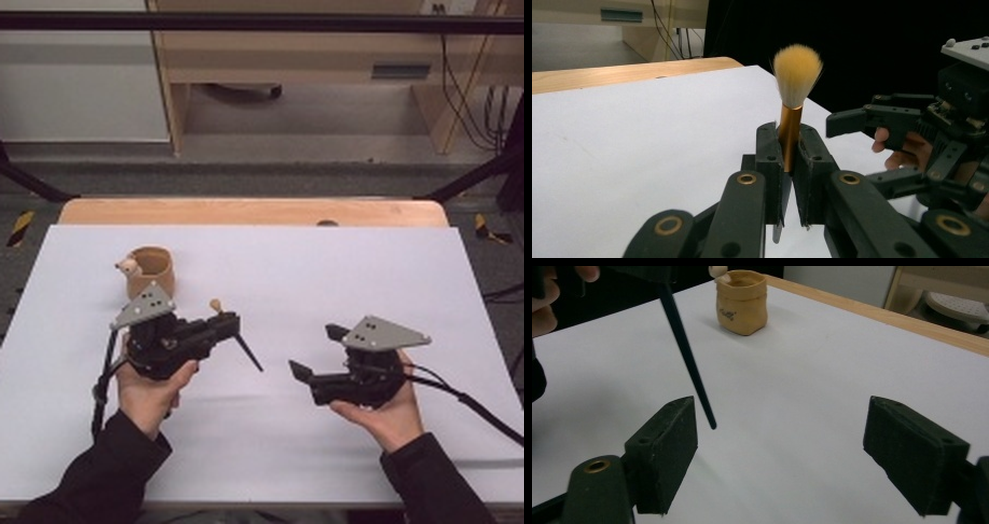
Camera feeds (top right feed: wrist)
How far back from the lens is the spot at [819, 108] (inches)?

20.7 in

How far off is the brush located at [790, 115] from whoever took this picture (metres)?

0.089 m

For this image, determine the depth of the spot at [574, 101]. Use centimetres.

31.2 cm

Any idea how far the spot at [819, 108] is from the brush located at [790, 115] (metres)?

0.455 m

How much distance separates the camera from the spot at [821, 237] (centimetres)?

26.0 cm

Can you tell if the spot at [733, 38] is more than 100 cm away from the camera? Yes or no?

yes

